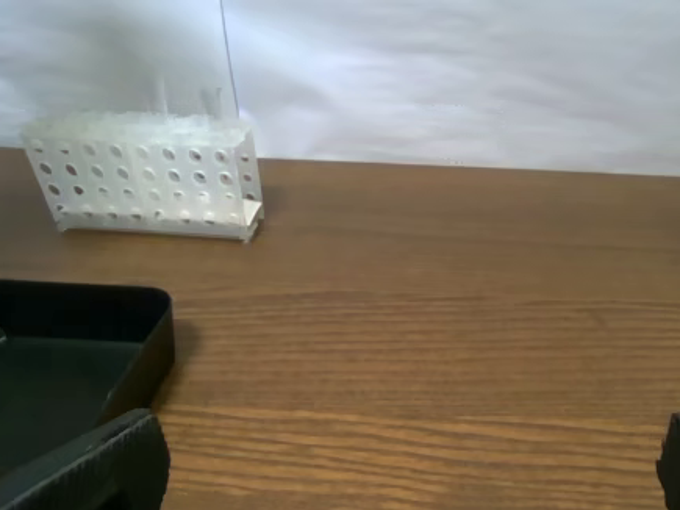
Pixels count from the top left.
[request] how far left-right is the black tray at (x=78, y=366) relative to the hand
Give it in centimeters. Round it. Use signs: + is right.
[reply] -22
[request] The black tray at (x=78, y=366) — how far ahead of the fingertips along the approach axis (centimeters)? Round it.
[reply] 16
